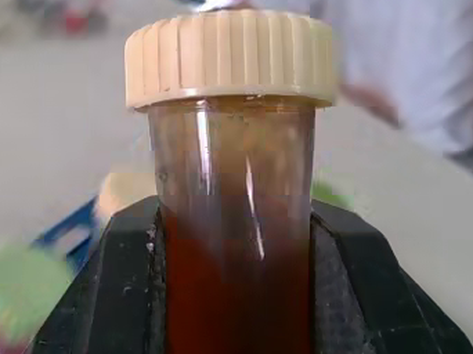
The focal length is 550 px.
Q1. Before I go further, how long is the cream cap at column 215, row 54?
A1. Roughly 0.032 meters

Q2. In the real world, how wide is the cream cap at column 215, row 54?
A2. Roughly 0.012 meters

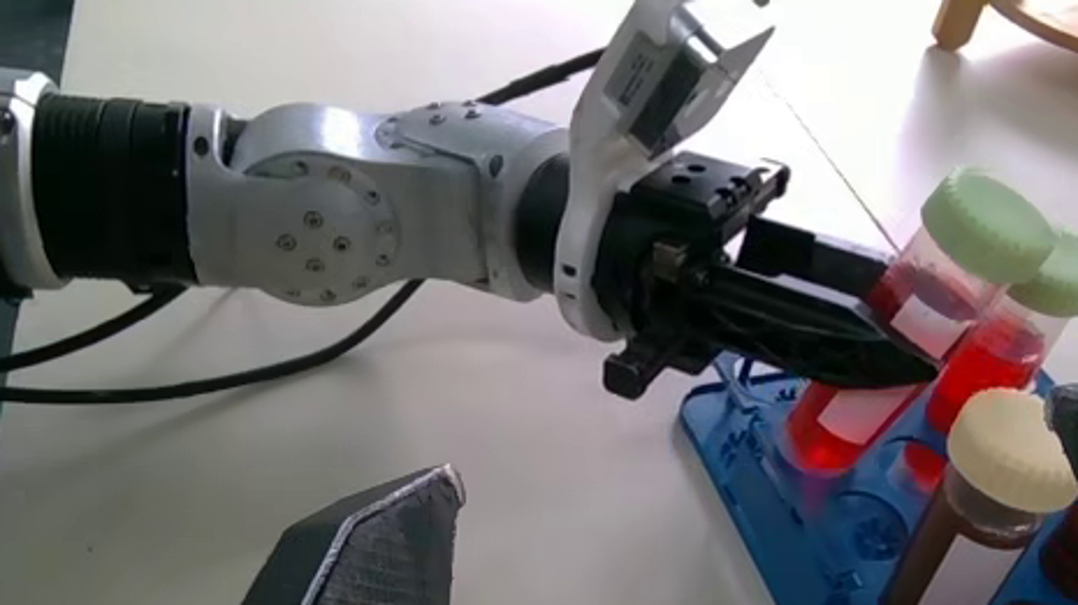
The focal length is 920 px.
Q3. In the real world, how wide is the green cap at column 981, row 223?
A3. Roughly 0.036 meters

